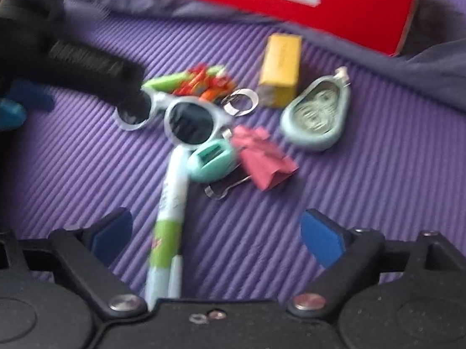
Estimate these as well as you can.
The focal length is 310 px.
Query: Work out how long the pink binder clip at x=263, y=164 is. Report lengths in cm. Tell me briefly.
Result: My estimate is 5.6 cm.
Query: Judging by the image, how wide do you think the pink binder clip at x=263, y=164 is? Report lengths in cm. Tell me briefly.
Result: Probably around 3.5 cm.
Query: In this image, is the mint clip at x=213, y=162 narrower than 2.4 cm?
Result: No
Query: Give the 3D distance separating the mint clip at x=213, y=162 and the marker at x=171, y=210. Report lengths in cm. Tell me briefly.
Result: Looks like 4.8 cm.
